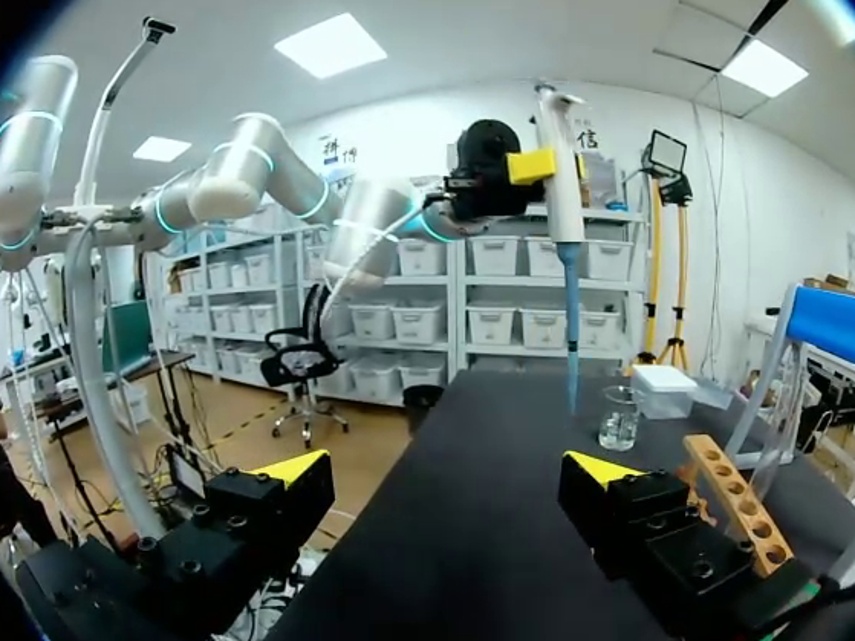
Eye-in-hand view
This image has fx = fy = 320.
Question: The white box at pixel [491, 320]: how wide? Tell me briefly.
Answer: About 0.8 feet across.

